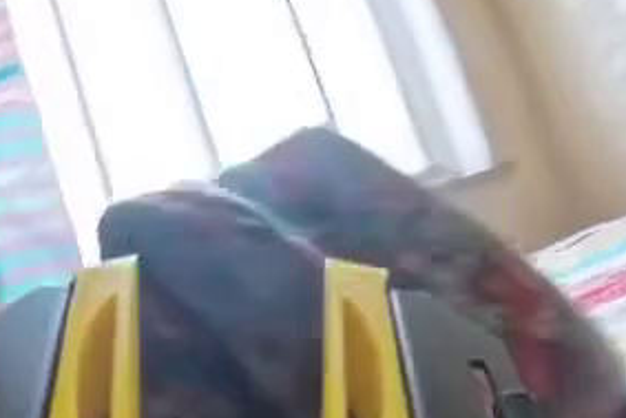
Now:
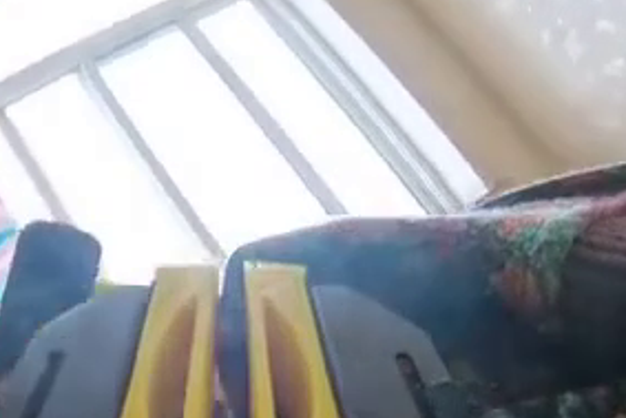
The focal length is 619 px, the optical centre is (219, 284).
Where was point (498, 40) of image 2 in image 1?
[551, 29]
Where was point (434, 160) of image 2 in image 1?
[448, 116]
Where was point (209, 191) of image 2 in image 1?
[221, 85]
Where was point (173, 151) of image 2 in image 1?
[201, 29]
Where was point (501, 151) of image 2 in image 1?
[513, 132]
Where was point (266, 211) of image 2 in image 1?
[274, 115]
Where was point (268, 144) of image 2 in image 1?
[296, 51]
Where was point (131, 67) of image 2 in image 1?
out of view
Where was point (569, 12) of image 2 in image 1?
out of view
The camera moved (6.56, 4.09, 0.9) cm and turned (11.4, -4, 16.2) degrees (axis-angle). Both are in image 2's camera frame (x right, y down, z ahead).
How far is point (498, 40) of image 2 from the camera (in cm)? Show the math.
Match in image 1: (551, 29)
Lens distortion: too large to triangulate
Estimated depth ~ 204.2 cm
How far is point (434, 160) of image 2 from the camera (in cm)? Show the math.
Match in image 1: (448, 116)
Lens distortion: too large to triangulate
Estimated depth ~ 226.9 cm
